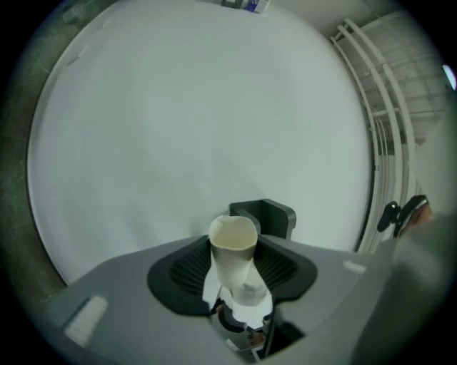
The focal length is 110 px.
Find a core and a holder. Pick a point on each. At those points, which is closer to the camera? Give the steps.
Core: at (233, 251), depth: about 9.0 cm
Holder: at (270, 217), depth: about 21.1 cm
Comparison: 9.0 < 21.1
Answer: core
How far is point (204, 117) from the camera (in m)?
0.20
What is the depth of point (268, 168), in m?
0.23
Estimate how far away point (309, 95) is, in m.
0.22
